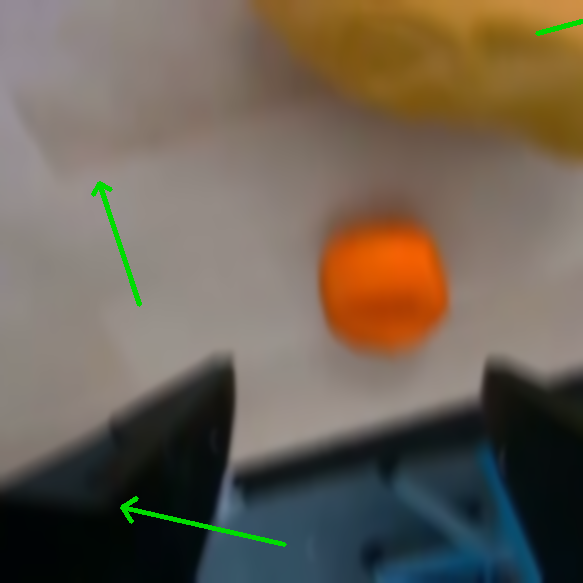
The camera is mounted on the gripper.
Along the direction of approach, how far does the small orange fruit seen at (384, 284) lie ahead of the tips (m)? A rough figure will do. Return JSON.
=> {"answer_m": 0.06}
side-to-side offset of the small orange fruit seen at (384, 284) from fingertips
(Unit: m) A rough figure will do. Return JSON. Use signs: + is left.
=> {"left_m": -0.01}
